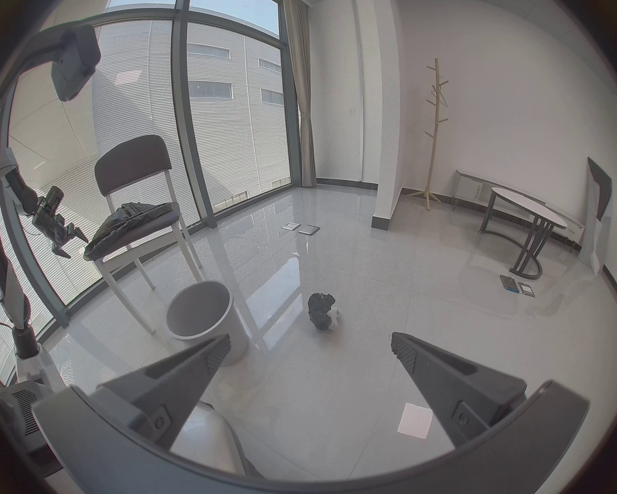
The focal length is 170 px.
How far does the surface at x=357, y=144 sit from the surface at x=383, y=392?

2.57 meters

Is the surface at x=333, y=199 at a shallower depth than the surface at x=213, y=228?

nope

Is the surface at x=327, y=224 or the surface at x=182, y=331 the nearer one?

the surface at x=182, y=331

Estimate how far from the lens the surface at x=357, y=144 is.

2.13 meters

